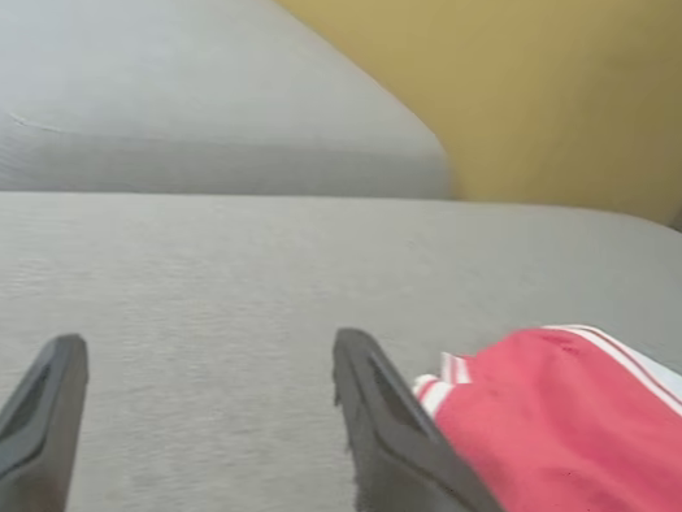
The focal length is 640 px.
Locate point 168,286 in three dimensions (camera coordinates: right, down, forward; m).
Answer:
(-0.091, 0.016, 0.328)

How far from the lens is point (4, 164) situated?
1.774ft

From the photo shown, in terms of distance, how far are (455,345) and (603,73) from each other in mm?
500

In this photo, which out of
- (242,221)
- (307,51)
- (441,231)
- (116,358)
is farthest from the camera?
(307,51)

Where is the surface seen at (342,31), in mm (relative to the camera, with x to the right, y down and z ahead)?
(-2, -372, 1101)

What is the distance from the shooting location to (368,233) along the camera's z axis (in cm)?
46.1

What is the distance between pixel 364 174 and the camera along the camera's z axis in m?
0.732

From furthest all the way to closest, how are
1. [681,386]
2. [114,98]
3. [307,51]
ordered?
[307,51] → [114,98] → [681,386]

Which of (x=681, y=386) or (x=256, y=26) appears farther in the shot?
(x=256, y=26)

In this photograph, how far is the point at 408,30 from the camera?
96.4 centimetres

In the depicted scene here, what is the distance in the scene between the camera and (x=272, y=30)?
0.929 metres

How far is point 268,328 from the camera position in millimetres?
323

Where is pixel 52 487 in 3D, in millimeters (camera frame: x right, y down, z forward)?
(-37, 30, 75)

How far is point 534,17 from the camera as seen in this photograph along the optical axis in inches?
31.17

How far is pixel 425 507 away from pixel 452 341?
296mm

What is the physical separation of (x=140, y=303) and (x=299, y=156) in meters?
0.399

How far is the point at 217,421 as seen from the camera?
10.21 inches

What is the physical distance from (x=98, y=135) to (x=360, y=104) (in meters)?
0.347

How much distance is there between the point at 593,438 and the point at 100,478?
185 millimetres

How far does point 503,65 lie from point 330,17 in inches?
16.23

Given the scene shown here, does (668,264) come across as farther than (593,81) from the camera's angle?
No

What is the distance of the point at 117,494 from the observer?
0.215 metres

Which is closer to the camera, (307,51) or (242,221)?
(242,221)
